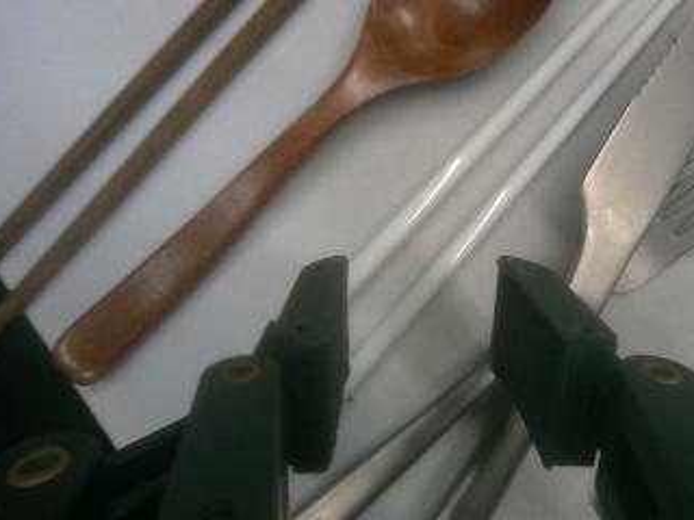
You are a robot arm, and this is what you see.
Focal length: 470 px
quick q: the spot at <66, 479> under 12 centimetres from the cam?
yes
Compare the depth of the spot at <98, 345> and the spot at <152, 495>. Which is farther?
the spot at <98, 345>
Does the spot at <3, 436> fall at a range of less than 10 centimetres from the camera?
no
From where this photo was taken, how far away is the spot at <575, 200>? Roughly is fine.
The depth is 13 centimetres.
What distance is there between the spot at <575, 200> and the spot at <152, 495>? Roughly is fine.
About 12 centimetres.
is the spot at <161, 479> closer than 20 centimetres to the camera
yes
